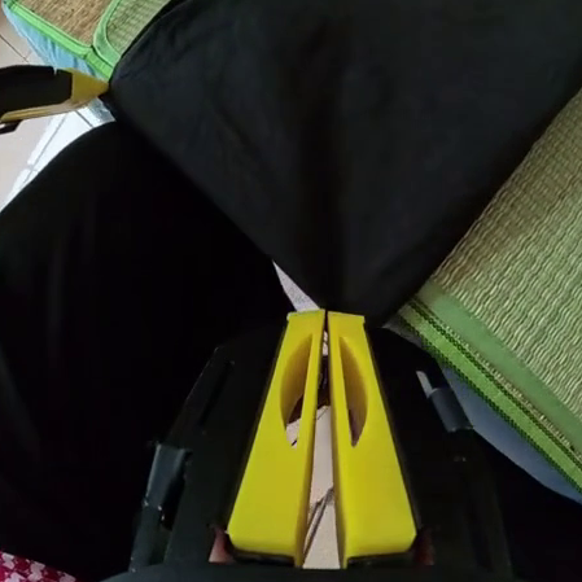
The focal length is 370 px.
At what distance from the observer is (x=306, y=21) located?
1.178 feet

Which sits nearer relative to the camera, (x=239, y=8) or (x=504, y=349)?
(x=504, y=349)

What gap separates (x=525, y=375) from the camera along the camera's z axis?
11.27 inches

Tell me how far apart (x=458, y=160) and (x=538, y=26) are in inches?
8.78

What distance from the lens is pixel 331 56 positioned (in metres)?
0.347

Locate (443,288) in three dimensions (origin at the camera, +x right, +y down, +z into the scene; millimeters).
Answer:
(140, -4, 317)

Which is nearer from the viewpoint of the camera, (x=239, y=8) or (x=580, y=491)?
(x=580, y=491)

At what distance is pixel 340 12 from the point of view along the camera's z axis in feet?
1.161

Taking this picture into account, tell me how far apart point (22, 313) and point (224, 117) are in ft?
0.934

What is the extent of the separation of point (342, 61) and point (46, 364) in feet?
1.396

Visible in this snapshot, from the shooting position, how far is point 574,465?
262 mm

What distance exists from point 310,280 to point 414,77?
0.233 m

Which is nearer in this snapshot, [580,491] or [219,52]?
[580,491]

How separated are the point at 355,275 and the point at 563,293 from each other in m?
0.206

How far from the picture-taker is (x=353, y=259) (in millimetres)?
321

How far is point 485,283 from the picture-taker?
1.017 ft

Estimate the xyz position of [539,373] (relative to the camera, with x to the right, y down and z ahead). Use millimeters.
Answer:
(229, 73, 283)

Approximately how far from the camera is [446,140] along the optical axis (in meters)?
0.310

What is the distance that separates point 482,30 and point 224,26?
29.5 centimetres

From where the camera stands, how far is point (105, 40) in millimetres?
475

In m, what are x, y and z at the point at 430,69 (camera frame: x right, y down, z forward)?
(0.137, -0.230, 0.323)
